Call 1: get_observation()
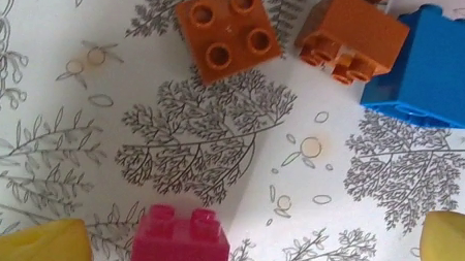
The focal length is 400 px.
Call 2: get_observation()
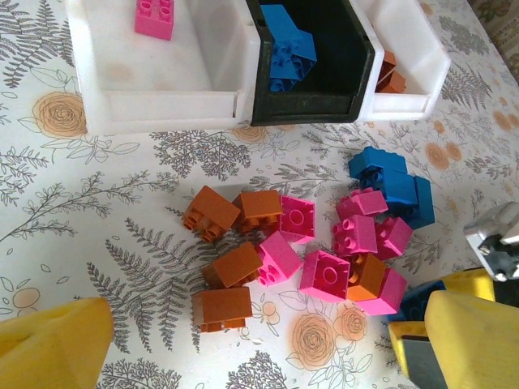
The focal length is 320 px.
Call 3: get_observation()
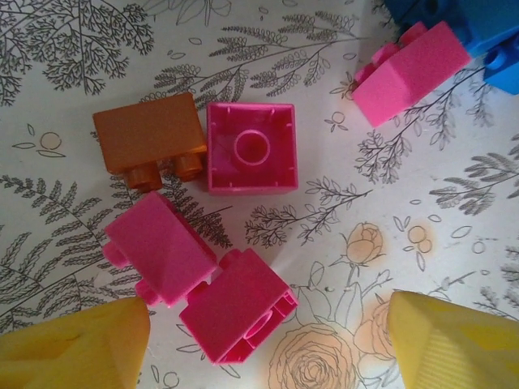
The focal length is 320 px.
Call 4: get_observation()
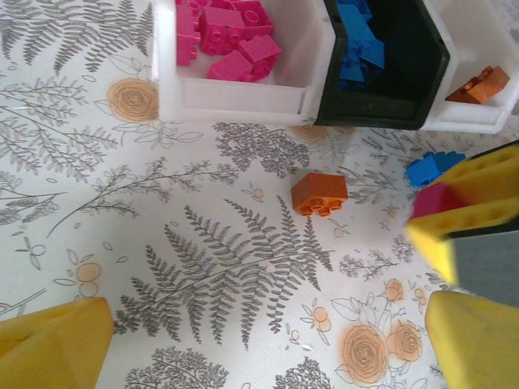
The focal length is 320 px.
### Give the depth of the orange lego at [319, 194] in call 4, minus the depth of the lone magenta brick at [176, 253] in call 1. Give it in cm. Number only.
9.8

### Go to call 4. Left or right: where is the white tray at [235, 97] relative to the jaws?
left

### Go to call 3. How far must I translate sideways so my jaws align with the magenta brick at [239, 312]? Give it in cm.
left: 0.9

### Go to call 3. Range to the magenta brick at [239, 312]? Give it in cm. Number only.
9.6

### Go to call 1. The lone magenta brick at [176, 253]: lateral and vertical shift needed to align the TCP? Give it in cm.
left: 2.5 and down: 3.2

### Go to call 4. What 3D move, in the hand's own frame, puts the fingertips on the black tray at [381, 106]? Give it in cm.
right: 10.1, up: 2.2 and forward: 21.1

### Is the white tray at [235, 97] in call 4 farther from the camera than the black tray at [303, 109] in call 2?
No

